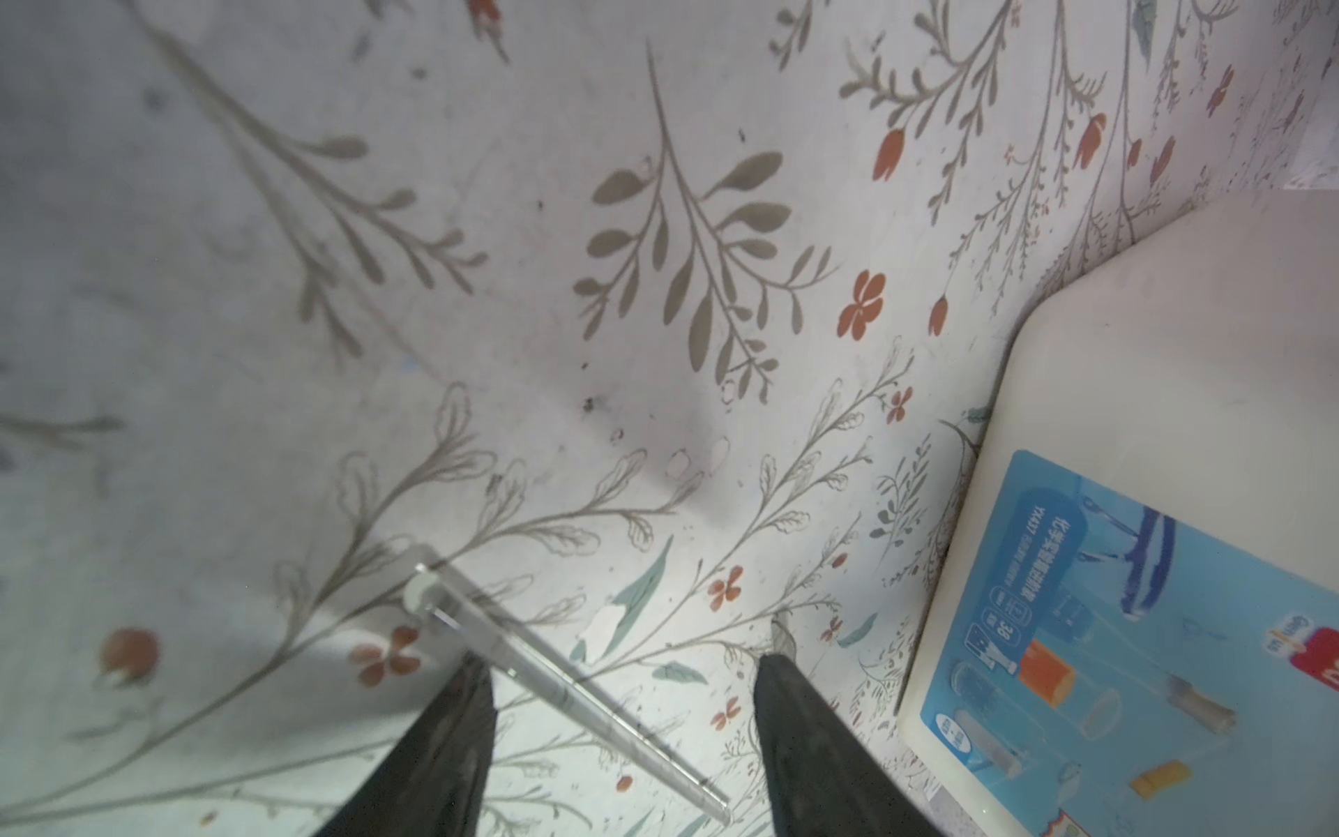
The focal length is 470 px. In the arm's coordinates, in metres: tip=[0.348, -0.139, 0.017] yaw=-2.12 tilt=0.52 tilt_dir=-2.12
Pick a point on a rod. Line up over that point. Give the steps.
Rod: at (565, 689)
Spot straight below the gripper: (588, 620)
Error right in the picture ≈ -0.007 m
Error up in the picture ≈ -0.018 m
Picture right, in the arm's axes = (cos(yaw), sin(yaw)) = (cos(-2.12), sin(-2.12)) = (-0.522, -0.853)
Picture up, in the arm's axes = (-sin(yaw), cos(yaw)) = (0.853, -0.522)
Move = error right × picture right + error up × picture up = -0.007 × (-0.522, -0.853) + (-0.018) × (0.853, -0.522) = (-0.012, 0.015) m
New position = tip + move = (0.348, -0.139) + (-0.012, 0.015) = (0.336, -0.124) m
Distance to move = √((-0.012)² + 0.015²) = 0.019 m
Lined up before the move (within 0.02 m)? 0.019 < 0.02, so yes
